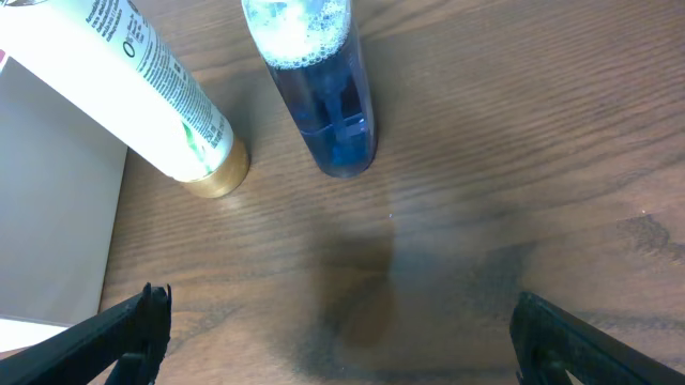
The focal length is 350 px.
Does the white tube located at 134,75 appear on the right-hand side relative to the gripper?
No
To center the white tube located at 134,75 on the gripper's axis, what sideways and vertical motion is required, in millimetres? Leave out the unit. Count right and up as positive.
(-87, 55)
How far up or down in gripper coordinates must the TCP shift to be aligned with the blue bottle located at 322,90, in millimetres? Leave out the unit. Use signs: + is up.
48
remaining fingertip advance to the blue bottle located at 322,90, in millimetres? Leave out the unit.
83
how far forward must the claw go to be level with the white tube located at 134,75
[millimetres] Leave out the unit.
80
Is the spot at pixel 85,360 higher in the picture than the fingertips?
No
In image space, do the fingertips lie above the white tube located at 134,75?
No
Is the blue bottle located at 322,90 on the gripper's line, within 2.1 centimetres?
No
